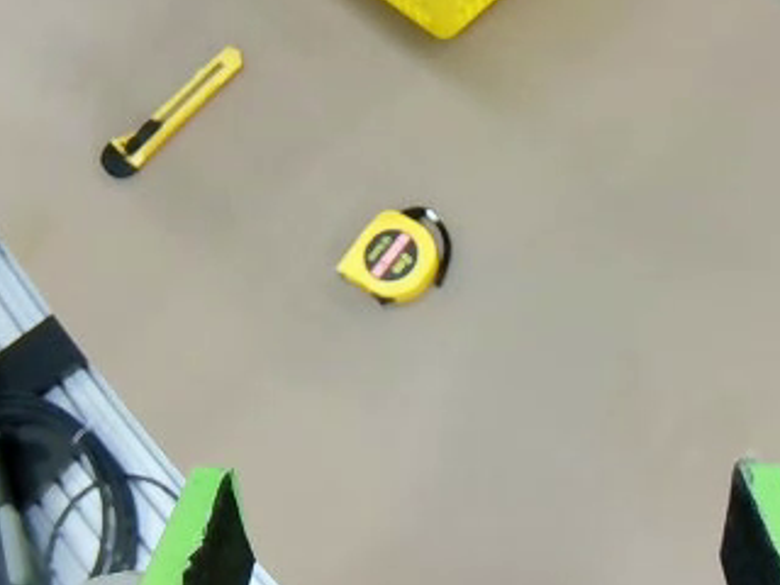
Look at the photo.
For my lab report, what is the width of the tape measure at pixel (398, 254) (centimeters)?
About 6.5 centimeters across.
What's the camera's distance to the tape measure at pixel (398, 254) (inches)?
Roughly 24.1 inches.
